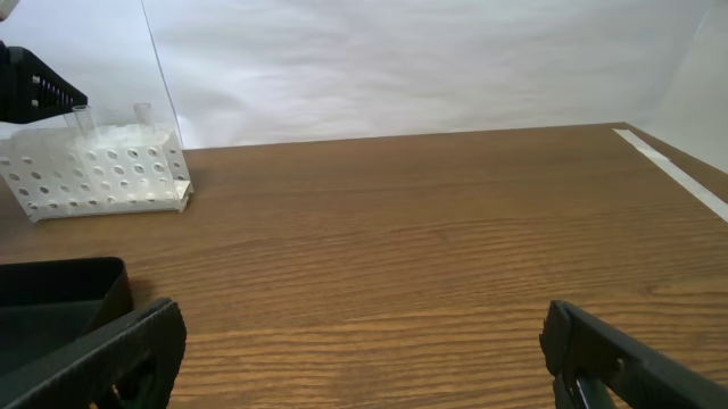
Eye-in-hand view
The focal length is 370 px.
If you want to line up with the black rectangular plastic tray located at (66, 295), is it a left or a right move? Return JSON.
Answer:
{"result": "left"}
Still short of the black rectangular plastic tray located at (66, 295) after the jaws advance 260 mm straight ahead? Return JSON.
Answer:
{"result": false}
